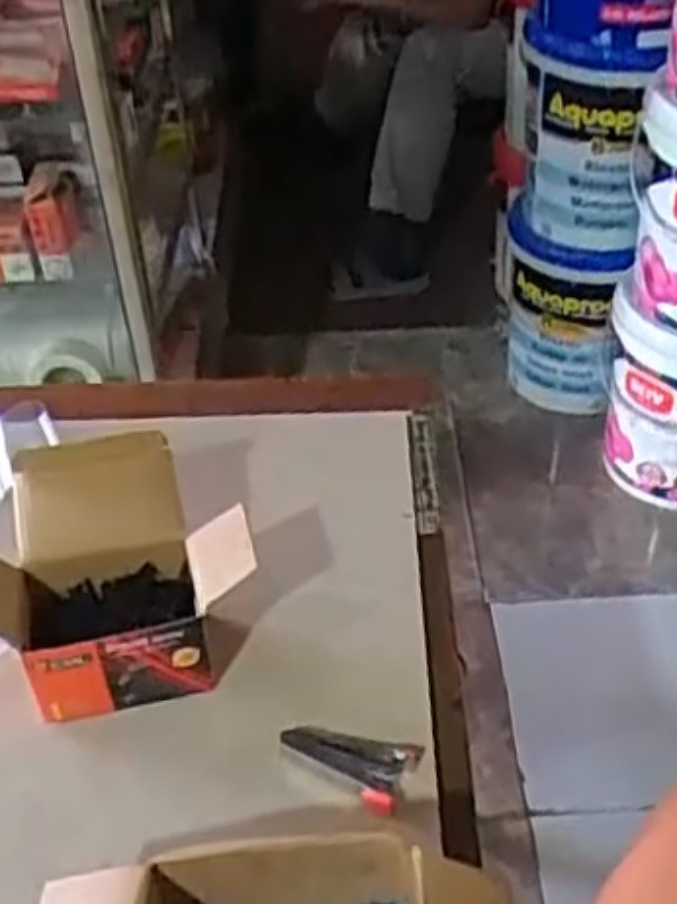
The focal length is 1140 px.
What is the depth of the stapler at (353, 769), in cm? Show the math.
Endpoints: (278, 737), (419, 761)
True span ≈ 9.8 cm
Span in the image = √((419 - 278)² + (761 - 737)²) = 143 px
Distance from the camera = focal length · true span / span in the image = 1140 · 9.8 / 143 = 78.1 cm
